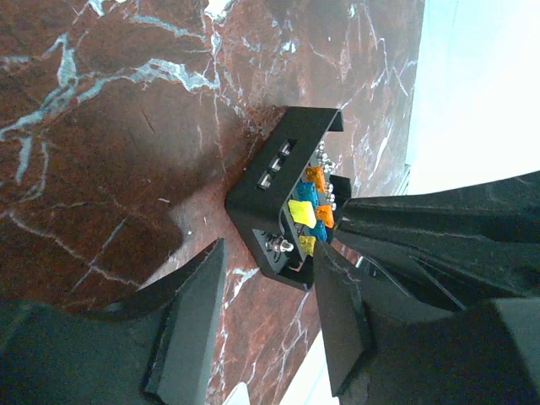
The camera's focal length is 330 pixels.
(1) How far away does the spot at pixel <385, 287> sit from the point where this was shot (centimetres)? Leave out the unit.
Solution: 9.1
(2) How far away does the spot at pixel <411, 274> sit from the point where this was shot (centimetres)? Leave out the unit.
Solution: 15.2
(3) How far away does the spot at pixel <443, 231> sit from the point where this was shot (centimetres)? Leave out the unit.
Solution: 13.4
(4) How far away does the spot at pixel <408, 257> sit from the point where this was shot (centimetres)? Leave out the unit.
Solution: 14.1
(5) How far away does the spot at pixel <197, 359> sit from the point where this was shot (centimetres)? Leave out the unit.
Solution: 9.5
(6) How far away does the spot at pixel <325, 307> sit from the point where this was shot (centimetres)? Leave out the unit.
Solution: 12.0
